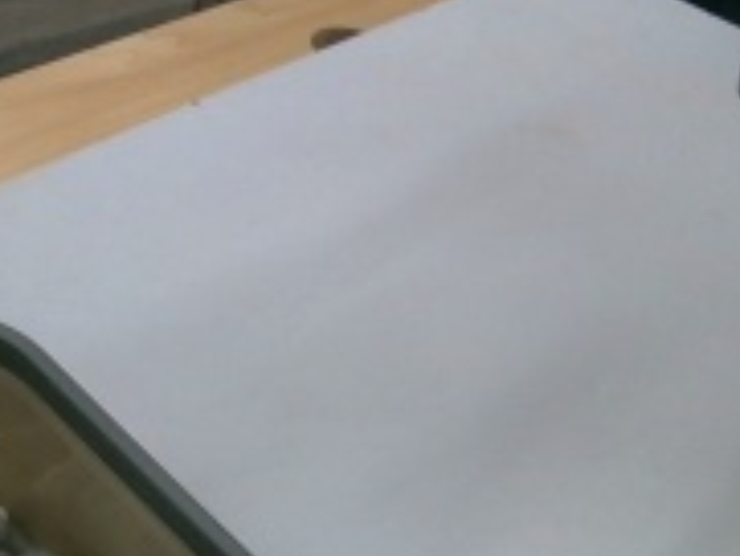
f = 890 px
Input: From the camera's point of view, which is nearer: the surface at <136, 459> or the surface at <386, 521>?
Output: the surface at <136, 459>
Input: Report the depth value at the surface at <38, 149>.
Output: 44.8 centimetres
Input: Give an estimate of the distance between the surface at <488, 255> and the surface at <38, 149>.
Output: 23.5 centimetres
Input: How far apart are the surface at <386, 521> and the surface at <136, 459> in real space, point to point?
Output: 12.9 centimetres
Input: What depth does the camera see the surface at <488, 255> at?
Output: 42.0 centimetres
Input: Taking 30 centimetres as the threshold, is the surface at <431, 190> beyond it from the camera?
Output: yes
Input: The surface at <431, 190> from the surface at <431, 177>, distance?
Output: 1.0 centimetres
